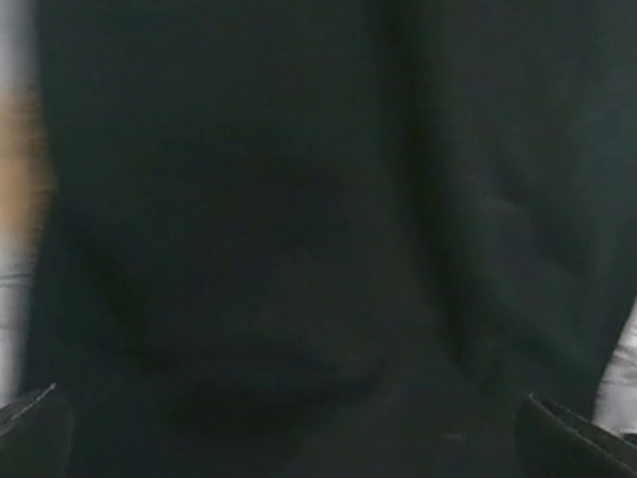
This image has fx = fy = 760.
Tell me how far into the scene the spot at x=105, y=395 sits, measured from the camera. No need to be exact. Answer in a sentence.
The spot at x=105, y=395 sits 188 mm from the camera.

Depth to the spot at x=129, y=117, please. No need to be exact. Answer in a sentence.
The camera depth at the spot at x=129, y=117 is 165 mm.

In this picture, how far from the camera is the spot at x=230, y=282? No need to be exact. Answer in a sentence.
From where the picture was taken, the spot at x=230, y=282 is about 192 mm away.

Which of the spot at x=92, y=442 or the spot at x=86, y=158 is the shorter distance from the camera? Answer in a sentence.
For the spot at x=92, y=442 versus the spot at x=86, y=158, closer to the camera is the spot at x=86, y=158.

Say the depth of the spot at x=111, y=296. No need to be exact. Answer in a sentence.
The z-distance from the camera to the spot at x=111, y=296 is 180 mm.

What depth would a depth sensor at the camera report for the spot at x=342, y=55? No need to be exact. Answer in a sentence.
The z-distance from the camera to the spot at x=342, y=55 is 177 mm.

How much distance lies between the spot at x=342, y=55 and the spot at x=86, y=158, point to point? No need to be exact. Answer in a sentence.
A string stretched from the spot at x=342, y=55 to the spot at x=86, y=158 would measure 61 mm.

